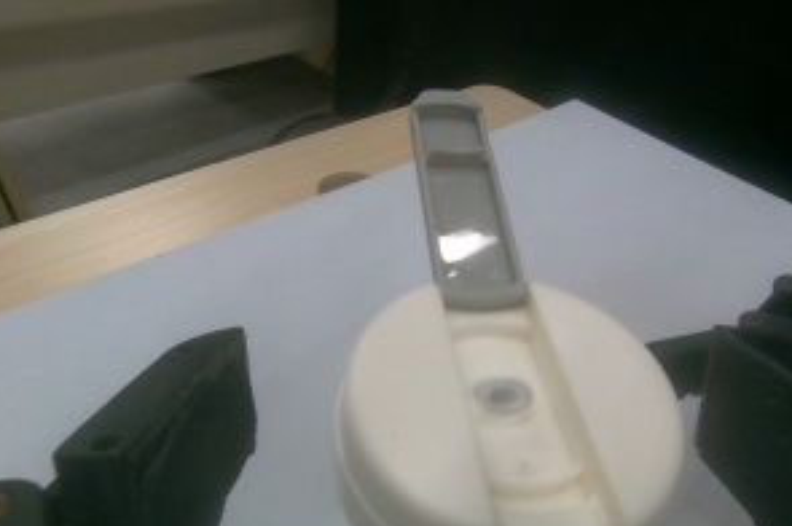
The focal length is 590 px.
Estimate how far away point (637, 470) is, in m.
0.120
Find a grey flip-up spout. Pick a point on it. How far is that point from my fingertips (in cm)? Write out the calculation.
Where the fingertips would meet: pixel (468, 361), depth ≈ 11.4 cm
Grey flip-up spout: pixel (479, 280), depth ≈ 16.1 cm
Forward = object depth - fingertip depth = 16.1 - 11.4 = 4.7 cm
Right of the fingertips ≈ 0.7 cm
Down from the fingertips ≈ -1.9 cm
Straight-line distance = √(forward² + right² + down²) = √(4.7² + 0.7² + (-1.9)²) = 5.1 cm
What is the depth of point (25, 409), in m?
0.246
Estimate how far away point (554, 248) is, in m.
0.369
